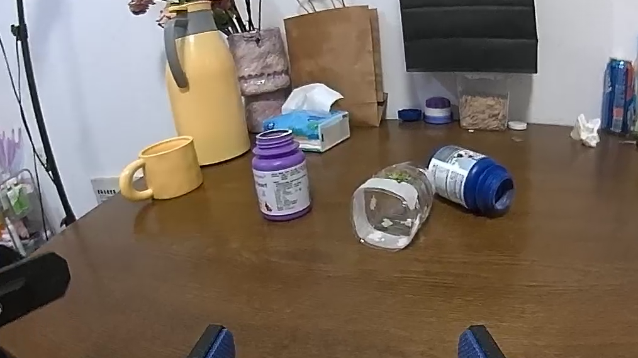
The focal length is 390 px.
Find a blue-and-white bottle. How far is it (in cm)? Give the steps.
Pixel: (470, 179)
Edges: (461, 206), (481, 153)
Apparent span = √((481 − 461)² + (206 − 153)²) = 57 px
Physical span ≈ 6.3 cm
Depth = focal length × physical span / apparent span = 390 × 6.3 / 57 = 43.1 cm
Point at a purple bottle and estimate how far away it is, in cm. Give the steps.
Pixel: (282, 184)
Edges: (274, 130), (286, 220)
Apparent span = √((286 − 274)² + (220 − 130)²) = 91 px
Physical span ≈ 10.5 cm
Depth = focal length × physical span / apparent span = 390 × 10.5 / 91 = 45.0 cm
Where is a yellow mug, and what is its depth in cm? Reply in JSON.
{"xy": [164, 176], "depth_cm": 54.8}
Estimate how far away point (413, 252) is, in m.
0.371
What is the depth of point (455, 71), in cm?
65.4
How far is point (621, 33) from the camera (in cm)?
59.7
